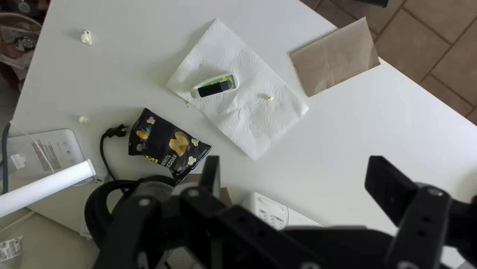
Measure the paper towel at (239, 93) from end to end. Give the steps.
Real size ≈ 28.0 cm
Endpoints: (190, 51), (285, 132)
Apparent size = sqrt((285 - 190)^2 + (132 - 51)^2) = 125 px
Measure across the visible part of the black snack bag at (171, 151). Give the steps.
Real size ≈ 16.7 cm
Endpoints: (131, 127), (196, 166)
Apparent size = sqrt((196 - 131)^2 + (166 - 127)^2) = 76 px
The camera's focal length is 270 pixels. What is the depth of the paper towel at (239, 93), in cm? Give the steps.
Distance = focal length * real size / apparent size = 270 * 28.0 / 125 = 60.5 cm
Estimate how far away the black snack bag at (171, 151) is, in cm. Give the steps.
Distance = focal length * real size / apparent size = 270 * 16.7 / 76 = 59.3 cm
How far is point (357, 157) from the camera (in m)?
0.654
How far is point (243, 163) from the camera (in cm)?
67.4
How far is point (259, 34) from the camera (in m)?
0.570
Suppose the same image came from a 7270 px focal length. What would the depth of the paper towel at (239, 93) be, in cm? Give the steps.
Distance = focal length * real size / apparent size = 7270 * 28.0 / 125 = 1628.5 cm
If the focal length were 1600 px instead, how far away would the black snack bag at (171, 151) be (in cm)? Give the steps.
Distance = focal length * real size / apparent size = 1600 * 16.7 / 76 = 351.6 cm
